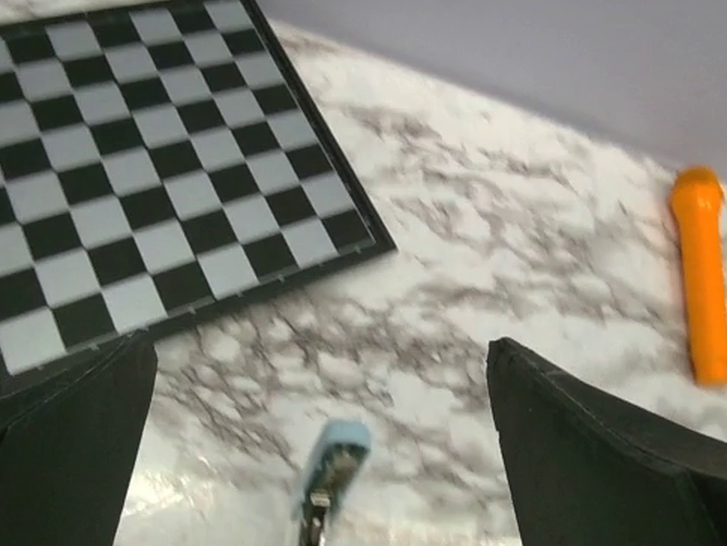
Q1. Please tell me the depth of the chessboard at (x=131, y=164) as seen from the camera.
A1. 46.2 cm

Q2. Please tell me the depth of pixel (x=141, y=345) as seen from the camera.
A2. 14.0 cm

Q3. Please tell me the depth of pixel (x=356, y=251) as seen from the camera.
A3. 48.7 cm

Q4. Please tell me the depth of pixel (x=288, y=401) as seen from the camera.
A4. 44.0 cm

